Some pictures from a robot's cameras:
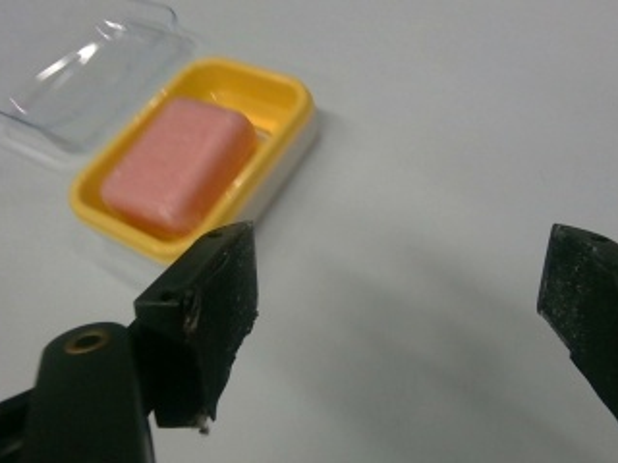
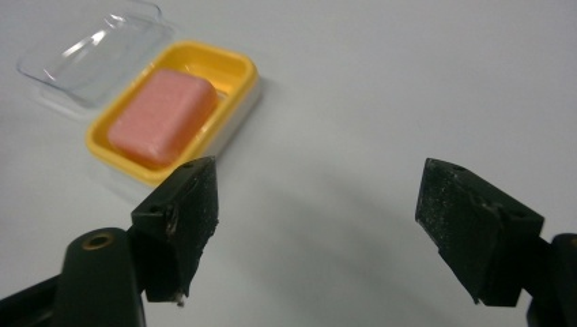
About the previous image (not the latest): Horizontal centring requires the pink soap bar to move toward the right.
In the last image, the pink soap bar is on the left.
